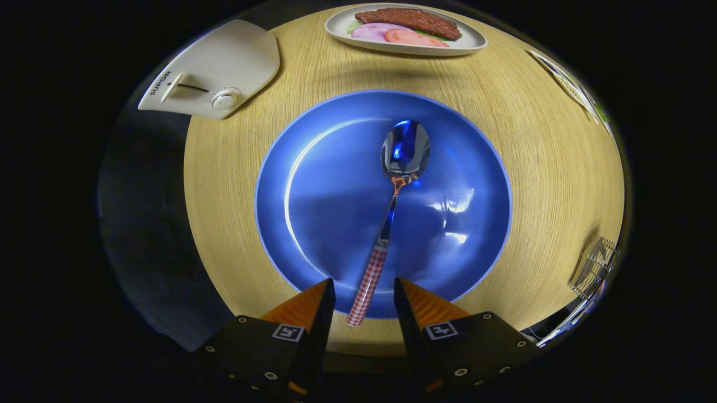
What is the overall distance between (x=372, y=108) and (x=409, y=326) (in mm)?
172

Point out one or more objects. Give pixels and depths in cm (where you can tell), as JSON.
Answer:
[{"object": "spoon", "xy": [392, 207], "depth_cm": 13.9}, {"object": "blue plate", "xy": [313, 168], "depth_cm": 14.9}, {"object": "dial", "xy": [224, 98]}]

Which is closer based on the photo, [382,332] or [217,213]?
[382,332]

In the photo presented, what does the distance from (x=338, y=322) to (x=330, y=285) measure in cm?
10.6

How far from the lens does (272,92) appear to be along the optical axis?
15.6cm

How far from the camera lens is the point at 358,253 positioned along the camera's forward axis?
0.516ft

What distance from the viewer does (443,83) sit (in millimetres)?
122

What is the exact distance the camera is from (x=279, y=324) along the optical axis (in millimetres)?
66

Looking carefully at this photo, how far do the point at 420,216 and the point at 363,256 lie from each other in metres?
0.063

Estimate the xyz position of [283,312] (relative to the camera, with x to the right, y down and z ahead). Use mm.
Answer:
(-48, 72, 87)

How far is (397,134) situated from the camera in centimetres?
12.6

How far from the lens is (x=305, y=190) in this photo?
0.507 feet

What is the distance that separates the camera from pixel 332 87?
0.470 feet

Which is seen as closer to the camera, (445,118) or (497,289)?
(445,118)

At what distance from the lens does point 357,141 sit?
0.455ft

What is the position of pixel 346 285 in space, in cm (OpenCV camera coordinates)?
(-1.6, 8.6, 16.4)

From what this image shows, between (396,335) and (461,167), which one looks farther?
(396,335)

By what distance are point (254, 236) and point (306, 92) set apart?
0.197 m
